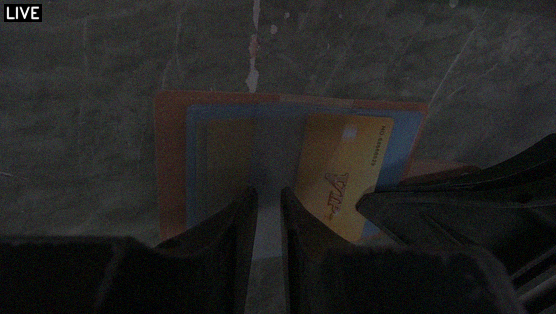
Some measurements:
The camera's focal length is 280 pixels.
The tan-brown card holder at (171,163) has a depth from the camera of 5 inches.
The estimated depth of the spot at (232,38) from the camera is 5 inches.
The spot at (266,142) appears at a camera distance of 6 inches.
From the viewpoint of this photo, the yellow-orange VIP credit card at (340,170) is 7 inches away.
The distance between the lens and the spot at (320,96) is 6 inches.
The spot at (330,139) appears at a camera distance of 6 inches.
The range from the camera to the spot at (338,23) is 6 inches.
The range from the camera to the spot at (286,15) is 5 inches.
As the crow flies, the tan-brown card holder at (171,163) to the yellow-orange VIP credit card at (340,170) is 4 inches.
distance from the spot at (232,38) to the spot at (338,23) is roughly 2 inches
